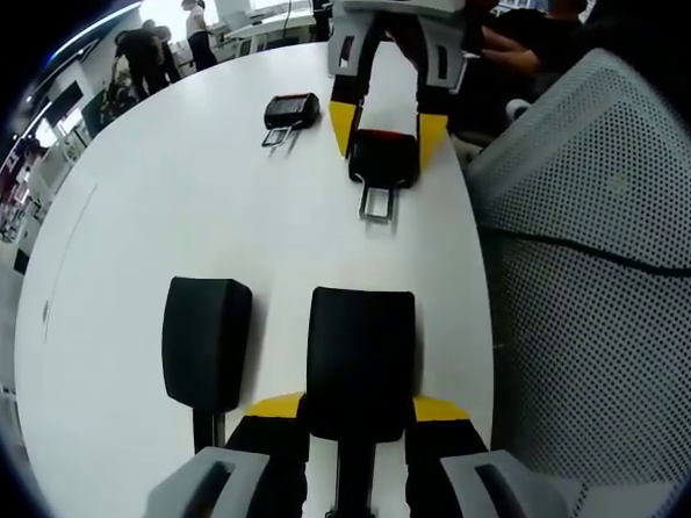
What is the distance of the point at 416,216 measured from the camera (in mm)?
166

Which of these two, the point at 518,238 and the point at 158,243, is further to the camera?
the point at 158,243

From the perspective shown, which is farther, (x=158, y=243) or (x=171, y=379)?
(x=158, y=243)

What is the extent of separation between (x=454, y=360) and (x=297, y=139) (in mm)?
221

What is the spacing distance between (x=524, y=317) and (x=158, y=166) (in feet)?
1.288

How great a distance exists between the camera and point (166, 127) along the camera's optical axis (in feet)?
0.903

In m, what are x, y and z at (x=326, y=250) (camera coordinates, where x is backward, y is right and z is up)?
(-0.157, -0.012, 0.006)

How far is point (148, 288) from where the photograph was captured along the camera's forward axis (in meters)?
0.152

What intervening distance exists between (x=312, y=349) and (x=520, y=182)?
0.575 ft

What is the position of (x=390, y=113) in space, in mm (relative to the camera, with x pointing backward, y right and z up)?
(-227, 47, 157)

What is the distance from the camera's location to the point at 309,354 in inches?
4.04

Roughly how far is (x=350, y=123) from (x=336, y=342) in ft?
0.505

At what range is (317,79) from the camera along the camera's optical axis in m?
0.282

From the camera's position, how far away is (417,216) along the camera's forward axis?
0.166 meters

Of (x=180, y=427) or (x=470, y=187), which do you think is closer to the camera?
(x=180, y=427)

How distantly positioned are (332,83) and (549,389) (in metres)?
0.390

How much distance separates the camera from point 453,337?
5.08 inches

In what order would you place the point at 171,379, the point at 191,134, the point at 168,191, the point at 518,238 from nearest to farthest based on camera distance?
the point at 171,379 → the point at 518,238 → the point at 168,191 → the point at 191,134

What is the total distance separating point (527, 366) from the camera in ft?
0.376

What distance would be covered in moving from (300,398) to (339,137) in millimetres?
178

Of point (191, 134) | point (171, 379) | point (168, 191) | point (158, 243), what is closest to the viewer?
point (171, 379)

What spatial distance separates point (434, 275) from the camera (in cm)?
14.6

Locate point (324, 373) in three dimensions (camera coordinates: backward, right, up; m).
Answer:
(-0.097, -0.009, -0.049)
